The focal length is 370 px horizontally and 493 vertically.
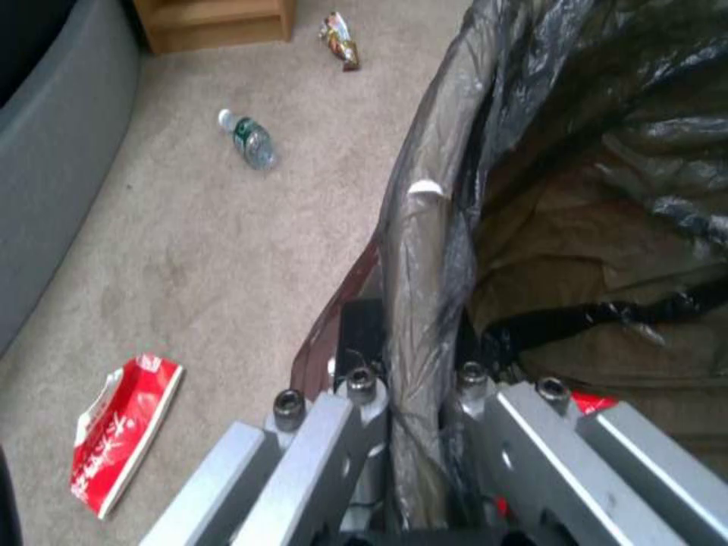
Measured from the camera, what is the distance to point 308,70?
91.8 cm

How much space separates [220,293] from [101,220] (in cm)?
31.0

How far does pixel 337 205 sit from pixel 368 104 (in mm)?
246

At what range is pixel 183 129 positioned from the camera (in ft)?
2.742

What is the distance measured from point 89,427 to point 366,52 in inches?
32.61

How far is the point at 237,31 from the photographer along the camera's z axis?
0.993 metres

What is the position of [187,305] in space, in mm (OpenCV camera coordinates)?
(-290, 35, 611)

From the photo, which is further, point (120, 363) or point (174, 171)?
point (174, 171)

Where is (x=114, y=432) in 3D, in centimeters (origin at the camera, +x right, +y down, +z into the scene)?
(-33.0, 15.4, 48.9)

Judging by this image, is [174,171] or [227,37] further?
[227,37]

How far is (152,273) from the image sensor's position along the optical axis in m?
0.647

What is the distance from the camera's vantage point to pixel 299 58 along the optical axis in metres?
0.952

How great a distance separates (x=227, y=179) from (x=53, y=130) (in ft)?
0.984

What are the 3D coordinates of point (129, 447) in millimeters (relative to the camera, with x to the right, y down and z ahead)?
(-310, 168, 487)

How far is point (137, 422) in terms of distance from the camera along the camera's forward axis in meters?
0.502

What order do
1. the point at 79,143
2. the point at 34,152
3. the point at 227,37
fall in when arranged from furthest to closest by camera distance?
the point at 227,37
the point at 79,143
the point at 34,152

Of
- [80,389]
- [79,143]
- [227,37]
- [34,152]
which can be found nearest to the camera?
[80,389]

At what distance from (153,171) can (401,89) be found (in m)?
0.558

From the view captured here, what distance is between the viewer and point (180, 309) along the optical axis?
609 mm

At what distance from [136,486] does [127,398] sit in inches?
3.48

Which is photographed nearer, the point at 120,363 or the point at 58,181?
the point at 120,363

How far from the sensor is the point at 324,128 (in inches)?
31.68

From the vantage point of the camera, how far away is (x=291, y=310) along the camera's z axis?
59.3 cm
